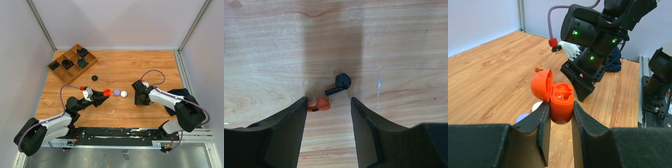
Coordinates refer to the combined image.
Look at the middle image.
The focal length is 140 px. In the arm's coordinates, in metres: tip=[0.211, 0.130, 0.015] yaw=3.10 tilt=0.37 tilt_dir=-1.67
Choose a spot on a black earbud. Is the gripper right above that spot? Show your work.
Black earbud: pixel (338, 84)
Going straight down, the gripper lands at: (329, 101)
Offset right in the picture ~ 0.010 m
Offset up in the picture ~ 0.023 m
Picture right, in the arm's axes = (cos(yaw), sin(yaw)) = (cos(3.10), sin(3.10)) = (-0.999, 0.042)
Picture up, in the arm's axes = (-sin(yaw), cos(yaw)) = (-0.042, -0.999)
Move = offset right * picture right + offset up * picture up = 0.010 * (-0.999, 0.042) + 0.023 * (-0.042, -0.999) = (-0.011, -0.023) m
Goal = tip + move = (0.211, 0.130) + (-0.011, -0.023) = (0.200, 0.107) m
Distance to move = sqrt((-0.011)**2 + (-0.023)**2) = 0.025 m
Lined up (within 0.02 m)? 0.025 >= 0.02, so no
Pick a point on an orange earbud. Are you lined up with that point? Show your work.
Orange earbud: pixel (319, 105)
Going straight down, the gripper lands at: (329, 101)
Offset right in the picture ~ -0.011 m
Offset up in the picture ~ -0.003 m
Picture right, in the arm's axes = (cos(yaw), sin(yaw)) = (cos(3.10), sin(3.10)) = (-0.999, 0.042)
Picture up, in the arm's axes = (-sin(yaw), cos(yaw)) = (-0.042, -0.999)
Move = offset right * picture right + offset up * picture up = -0.011 * (-0.999, 0.042) + (-0.003) * (-0.042, -0.999) = (0.011, 0.003) m
Goal = tip + move = (0.211, 0.130) + (0.011, 0.003) = (0.222, 0.133) m
Distance to move = sqrt(0.011**2 + 0.003**2) = 0.011 m
Lined up (within 0.02 m)? 0.011 < 0.02, so yes
